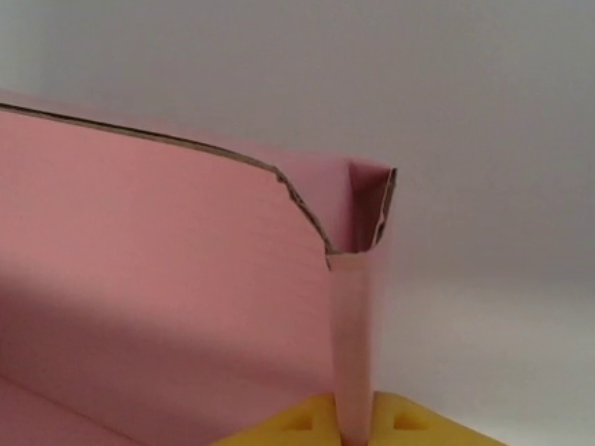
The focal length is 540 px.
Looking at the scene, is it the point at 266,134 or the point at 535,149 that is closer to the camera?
the point at 535,149

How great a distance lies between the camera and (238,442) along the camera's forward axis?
75mm

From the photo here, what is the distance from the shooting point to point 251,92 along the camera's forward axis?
0.566 feet

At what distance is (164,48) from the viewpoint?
0.181m

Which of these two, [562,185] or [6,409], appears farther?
[6,409]

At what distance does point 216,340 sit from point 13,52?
13.1 centimetres

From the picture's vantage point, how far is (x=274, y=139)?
6.71 inches

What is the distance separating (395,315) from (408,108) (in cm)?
6.2

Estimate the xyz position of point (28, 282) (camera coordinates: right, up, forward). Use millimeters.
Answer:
(-83, -19, 174)

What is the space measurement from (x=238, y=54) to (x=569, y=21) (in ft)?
0.327

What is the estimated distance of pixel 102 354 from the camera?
17.0 centimetres

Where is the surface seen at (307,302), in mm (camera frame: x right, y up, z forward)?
(3, -19, 132)

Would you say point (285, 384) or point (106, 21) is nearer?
point (285, 384)

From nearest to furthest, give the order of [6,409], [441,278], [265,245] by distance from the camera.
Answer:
[265,245], [441,278], [6,409]

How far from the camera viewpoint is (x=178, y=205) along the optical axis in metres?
0.143

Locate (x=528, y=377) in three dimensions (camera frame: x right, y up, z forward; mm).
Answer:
(66, -44, 149)

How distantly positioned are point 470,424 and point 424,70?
0.344 ft

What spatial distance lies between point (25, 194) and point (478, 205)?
0.133m

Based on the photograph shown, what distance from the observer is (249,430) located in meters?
0.079

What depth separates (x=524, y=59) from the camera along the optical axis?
5.82 inches

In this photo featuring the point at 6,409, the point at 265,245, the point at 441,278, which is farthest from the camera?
the point at 6,409

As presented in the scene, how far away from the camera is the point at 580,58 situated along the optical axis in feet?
0.470

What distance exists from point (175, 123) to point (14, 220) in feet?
0.185
